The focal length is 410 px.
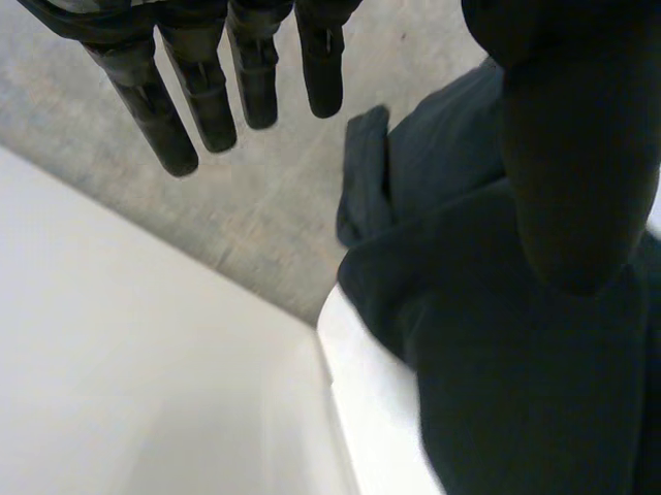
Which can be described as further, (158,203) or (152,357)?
(158,203)

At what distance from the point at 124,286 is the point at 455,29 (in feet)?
1.514

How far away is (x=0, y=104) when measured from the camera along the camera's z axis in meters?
0.424

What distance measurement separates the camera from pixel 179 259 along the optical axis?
18.04 inches

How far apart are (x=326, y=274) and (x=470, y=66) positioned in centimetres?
31.3

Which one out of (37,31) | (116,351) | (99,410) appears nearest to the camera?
(99,410)

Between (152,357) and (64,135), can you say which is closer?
(152,357)

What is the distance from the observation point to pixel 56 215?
0.381 m

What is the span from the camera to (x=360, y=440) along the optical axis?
28.5 centimetres

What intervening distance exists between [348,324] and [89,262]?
0.797 feet

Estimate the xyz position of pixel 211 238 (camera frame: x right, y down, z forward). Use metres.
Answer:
(-0.145, -0.015, 0.488)

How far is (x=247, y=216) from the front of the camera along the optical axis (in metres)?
0.489

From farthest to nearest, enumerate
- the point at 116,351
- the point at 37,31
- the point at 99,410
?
1. the point at 37,31
2. the point at 116,351
3. the point at 99,410

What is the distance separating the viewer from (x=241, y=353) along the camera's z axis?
0.358 m

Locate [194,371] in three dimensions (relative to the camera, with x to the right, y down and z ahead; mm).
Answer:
(-101, 90, 299)

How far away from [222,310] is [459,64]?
15.78 inches

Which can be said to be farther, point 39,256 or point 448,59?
point 448,59

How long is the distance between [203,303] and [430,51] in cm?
38.9

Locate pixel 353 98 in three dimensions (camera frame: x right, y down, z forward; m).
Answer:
(0.026, -0.181, 0.480)

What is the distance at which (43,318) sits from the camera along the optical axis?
0.259 m

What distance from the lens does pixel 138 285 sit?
14.13 inches

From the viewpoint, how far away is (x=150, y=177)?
463 millimetres

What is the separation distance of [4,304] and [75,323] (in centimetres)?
4.1
